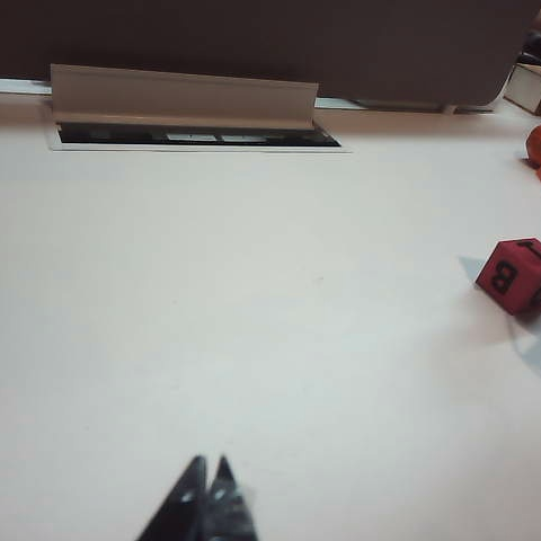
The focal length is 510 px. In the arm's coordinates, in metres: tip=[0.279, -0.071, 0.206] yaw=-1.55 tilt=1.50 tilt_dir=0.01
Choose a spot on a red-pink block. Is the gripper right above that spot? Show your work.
Red-pink block: at (523, 274)
Where the gripper would land: below the picture
Error right in the picture ~ 0.265 m
Error up in the picture ~ 0.332 m
Picture right, in the arm's axes = (cos(yaw), sin(yaw)) = (cos(-1.55), sin(-1.55)) = (0.021, -1.000)
Picture up, in the arm's axes = (-sin(yaw), cos(yaw)) = (1.000, 0.021)
Move = error right * picture right + error up * picture up = 0.265 * (0.021, -1.000) + 0.332 * (1.000, 0.021) = (0.338, -0.258) m
Goal = tip + move = (0.279, -0.071) + (0.338, -0.258) = (0.617, -0.329) m
Distance to move = sqrt(0.338**2 + (-0.258)**2) = 0.425 m
Lined up (within 0.02 m)? 0.425 >= 0.02, so no
